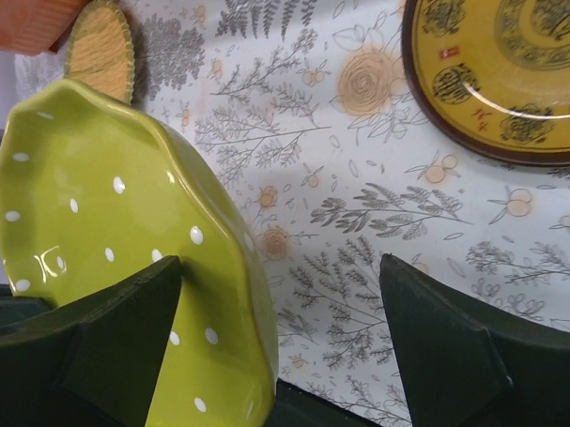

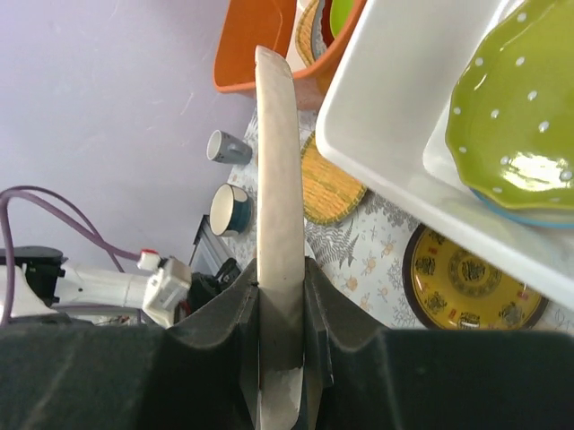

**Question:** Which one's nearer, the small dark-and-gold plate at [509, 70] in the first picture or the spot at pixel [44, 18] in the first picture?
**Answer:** The small dark-and-gold plate at [509, 70] in the first picture

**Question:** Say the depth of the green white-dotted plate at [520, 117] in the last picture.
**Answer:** 11.3 in

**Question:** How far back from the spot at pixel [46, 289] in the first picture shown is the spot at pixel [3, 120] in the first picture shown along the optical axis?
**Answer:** 19.2 in

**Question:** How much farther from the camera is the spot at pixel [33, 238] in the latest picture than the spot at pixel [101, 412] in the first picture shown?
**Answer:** 27.9 in

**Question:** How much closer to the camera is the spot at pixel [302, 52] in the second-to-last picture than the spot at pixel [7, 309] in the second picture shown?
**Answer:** 4.8 in

